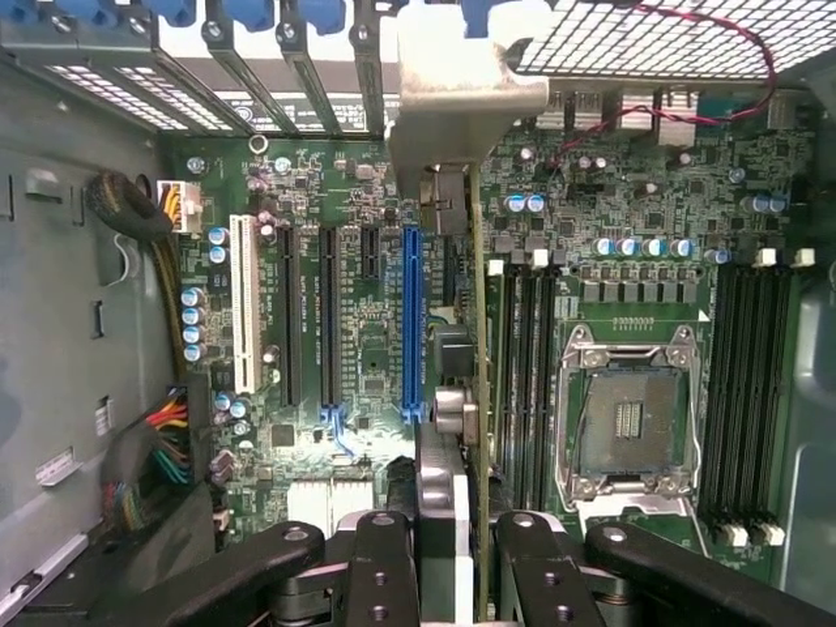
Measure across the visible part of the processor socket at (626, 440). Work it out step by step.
Actual size ≈ 8.1 cm
Opposite edges: (626, 495), (628, 345)
Size in the image = sqrt((628 - 626)^2 + (495 - 345)^2) = 150 px
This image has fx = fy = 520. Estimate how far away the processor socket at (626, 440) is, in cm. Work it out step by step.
Distance = focal length * actual size / size in the image = 520 * 8.1 / 150 = 28.1 cm
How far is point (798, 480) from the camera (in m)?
0.274
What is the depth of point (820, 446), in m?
0.260
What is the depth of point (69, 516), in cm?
17.9
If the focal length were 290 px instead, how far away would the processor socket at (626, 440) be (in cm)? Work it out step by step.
Distance = focal length * actual size / size in the image = 290 * 8.1 / 150 = 15.7 cm
